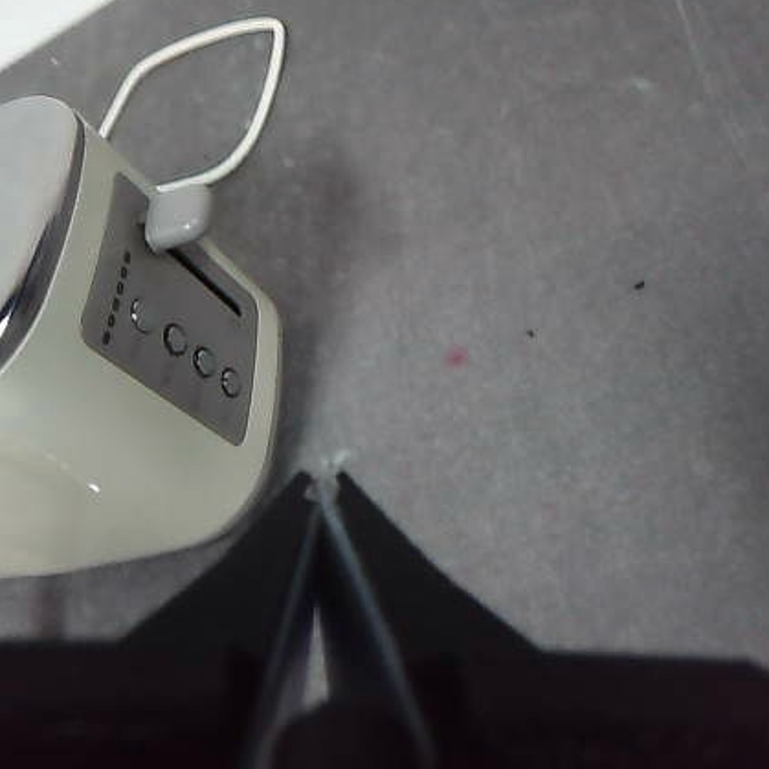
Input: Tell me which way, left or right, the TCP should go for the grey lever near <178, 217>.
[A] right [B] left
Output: B
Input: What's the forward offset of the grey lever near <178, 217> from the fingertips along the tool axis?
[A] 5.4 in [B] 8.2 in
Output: B
